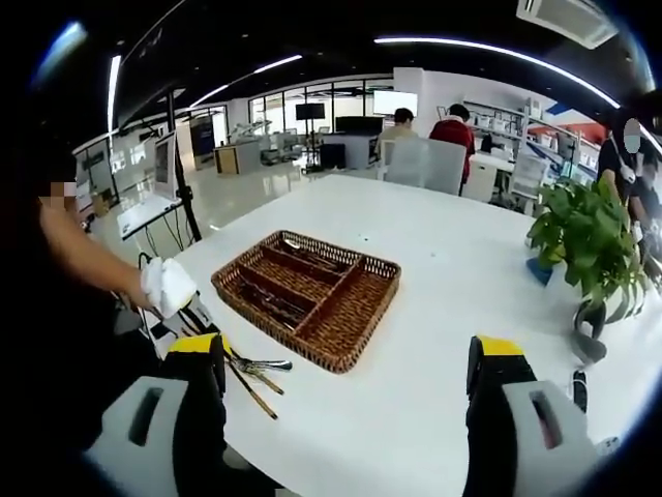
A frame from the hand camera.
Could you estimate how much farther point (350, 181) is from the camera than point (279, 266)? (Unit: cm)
63.6 cm

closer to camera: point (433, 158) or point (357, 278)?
point (357, 278)

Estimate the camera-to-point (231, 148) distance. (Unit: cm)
428.7 cm

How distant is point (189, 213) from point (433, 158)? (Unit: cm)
127.3 cm

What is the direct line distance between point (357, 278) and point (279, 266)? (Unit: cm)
19.4 cm

